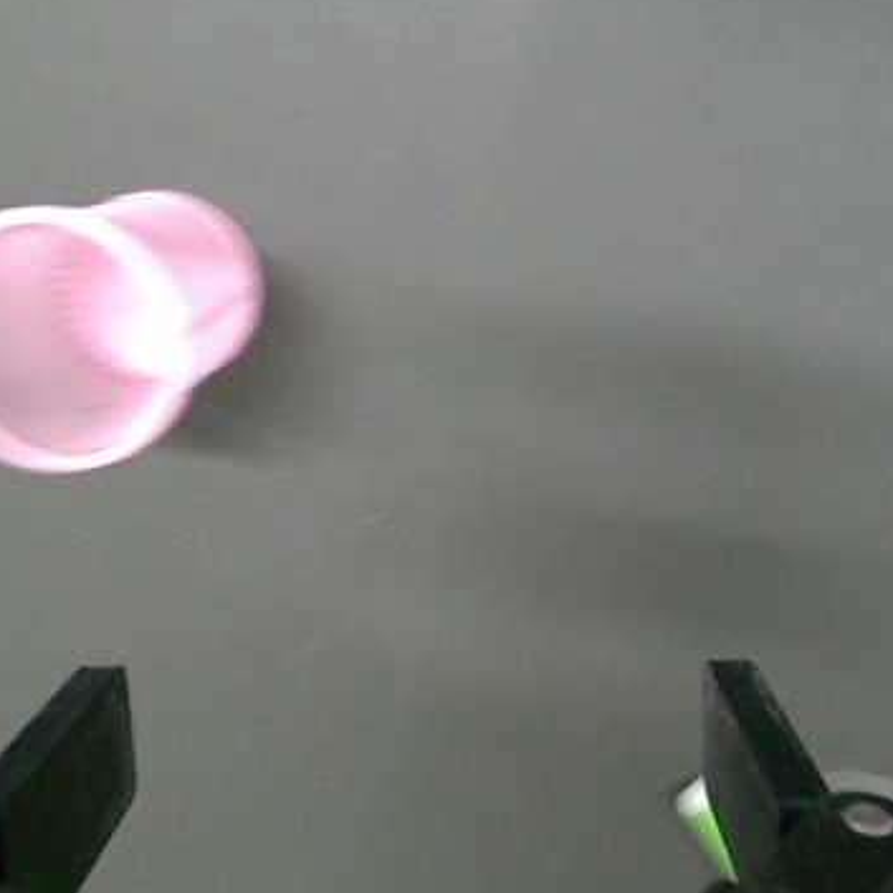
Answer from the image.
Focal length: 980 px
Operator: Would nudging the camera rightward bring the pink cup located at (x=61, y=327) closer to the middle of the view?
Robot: No.
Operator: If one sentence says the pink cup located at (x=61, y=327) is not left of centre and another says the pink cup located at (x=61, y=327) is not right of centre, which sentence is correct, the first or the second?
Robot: The second.
